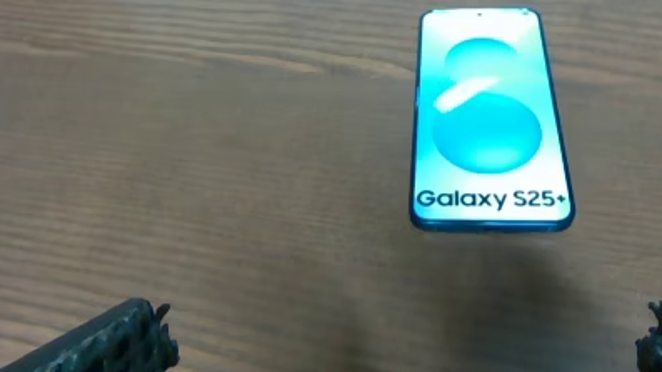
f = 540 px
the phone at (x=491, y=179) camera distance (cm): 26
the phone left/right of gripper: right
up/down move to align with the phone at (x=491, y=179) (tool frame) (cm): down by 6
